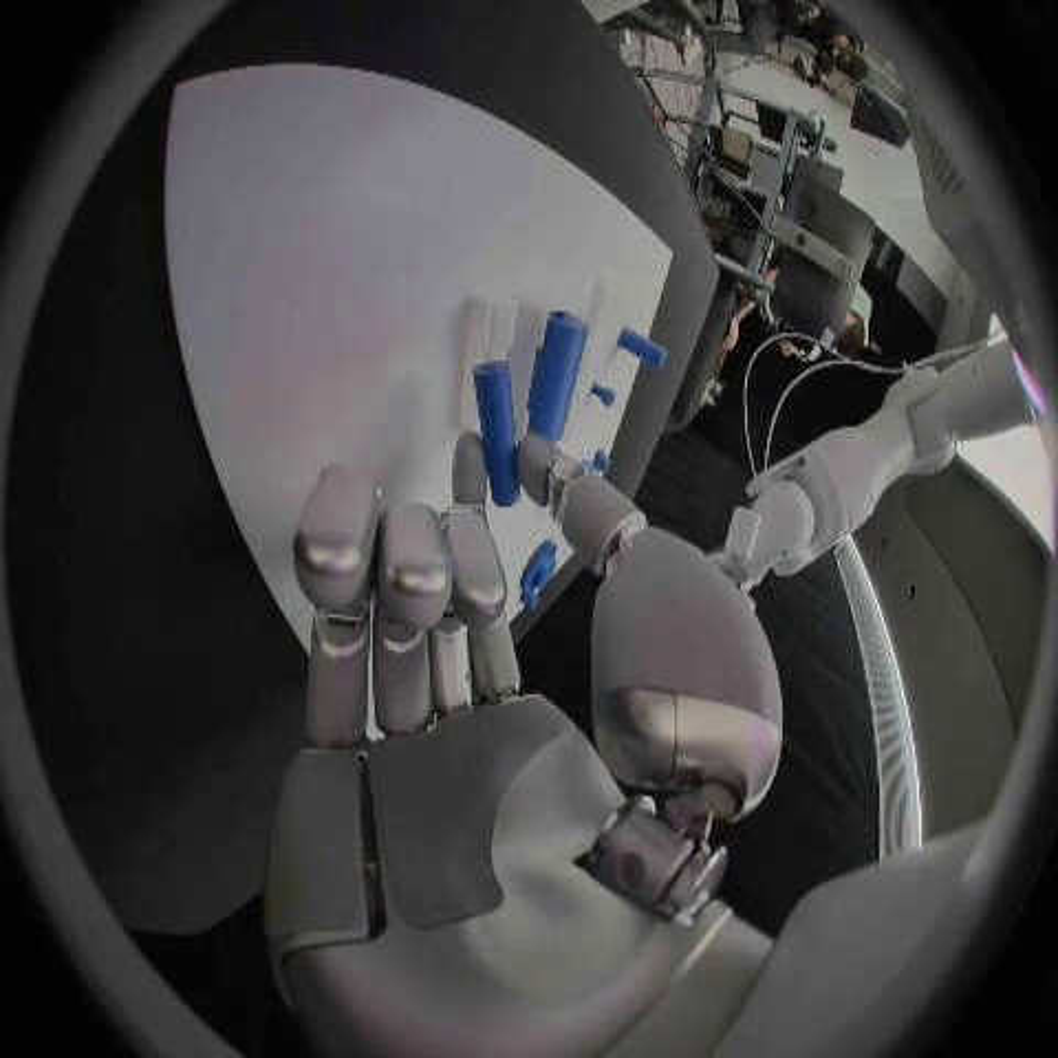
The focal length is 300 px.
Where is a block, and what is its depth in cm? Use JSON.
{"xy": [554, 351], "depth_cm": 14.8}
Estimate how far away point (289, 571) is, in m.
0.112
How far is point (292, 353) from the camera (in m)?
0.076
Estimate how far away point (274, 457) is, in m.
0.087
